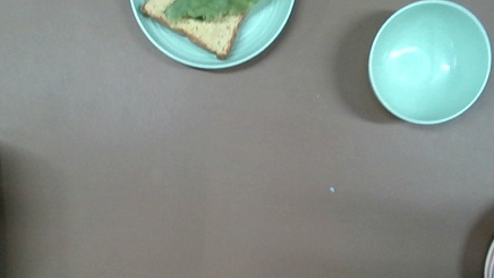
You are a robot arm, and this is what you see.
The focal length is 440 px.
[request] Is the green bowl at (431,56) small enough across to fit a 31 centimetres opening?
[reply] yes
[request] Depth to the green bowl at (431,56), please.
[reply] roughly 52 centimetres
